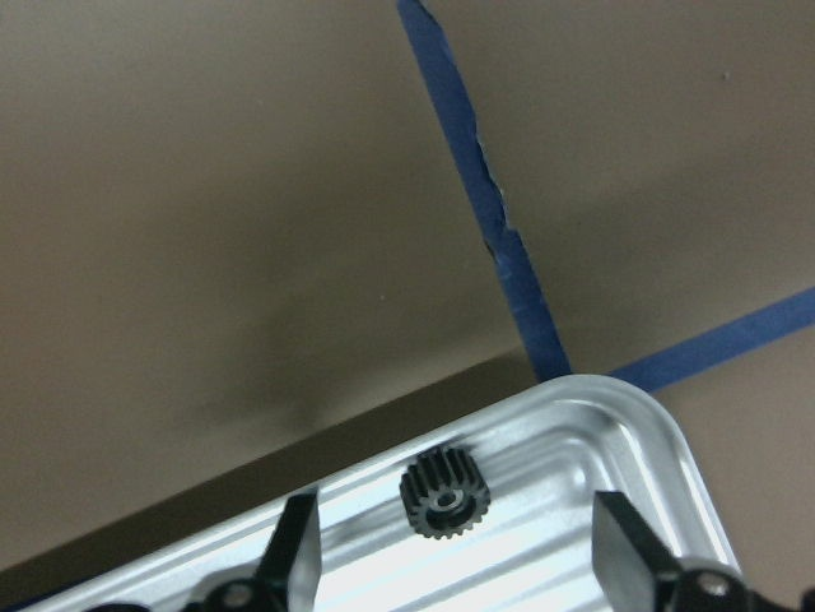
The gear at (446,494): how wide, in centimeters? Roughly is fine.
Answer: 2cm.
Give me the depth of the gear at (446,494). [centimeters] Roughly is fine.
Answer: 15cm.
